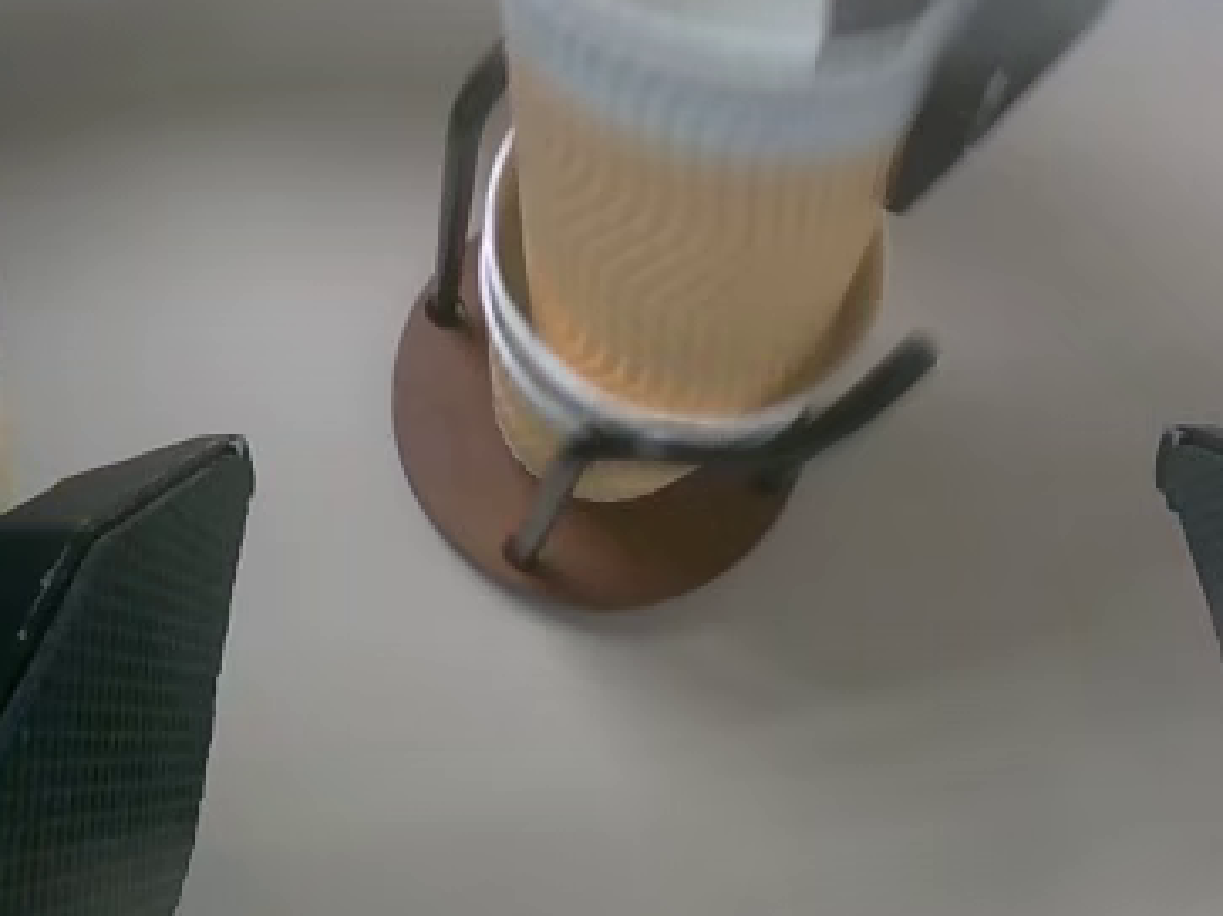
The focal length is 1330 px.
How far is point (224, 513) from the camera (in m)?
0.097
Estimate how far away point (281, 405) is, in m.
0.329
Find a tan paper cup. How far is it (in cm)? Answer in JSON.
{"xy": [709, 149], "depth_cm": 18.5}
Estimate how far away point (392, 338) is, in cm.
33.7
